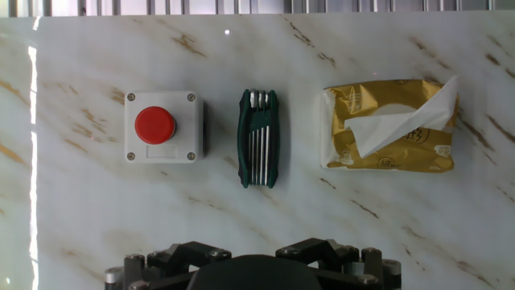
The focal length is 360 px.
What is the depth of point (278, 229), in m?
0.420
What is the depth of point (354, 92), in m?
0.378
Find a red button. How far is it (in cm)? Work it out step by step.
Pixel: (154, 125)
Endpoints: (135, 125), (175, 125)
Apparent size = 175 - 135 = 40 px
Physical size ~ 3.4 cm
Depth = focal length * physical size / apparent size = 360 * 3.4 / 40 = 30.6 cm
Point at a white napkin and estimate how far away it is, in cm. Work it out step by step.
Pixel: (380, 129)
Endpoints: (356, 140), (456, 99)
Apparent size = sqrt((456 - 356)**2 + (140 - 99)**2) = 108 px
Physical size ~ 9.7 cm
Depth = focal length * physical size / apparent size = 360 * 9.7 / 108 = 32.3 cm
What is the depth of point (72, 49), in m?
0.414
